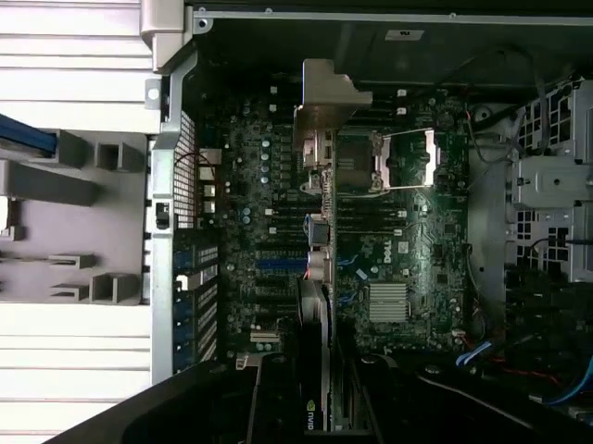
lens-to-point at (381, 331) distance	16.5 inches.
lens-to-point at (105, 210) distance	17.0 inches.
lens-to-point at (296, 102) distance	16.4 inches.
